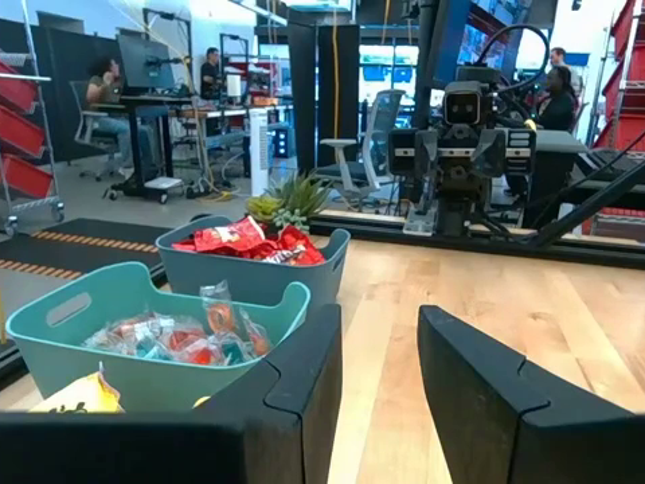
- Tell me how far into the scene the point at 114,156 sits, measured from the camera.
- Looking through the camera, the point at 114,156 is about 4.73 m away.
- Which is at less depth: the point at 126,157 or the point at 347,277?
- Of the two, the point at 126,157 and the point at 347,277, the one nearest the camera is the point at 347,277.
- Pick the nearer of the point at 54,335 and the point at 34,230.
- Comparing how far the point at 54,335 and the point at 34,230 are from the camera, the nearer is the point at 54,335.
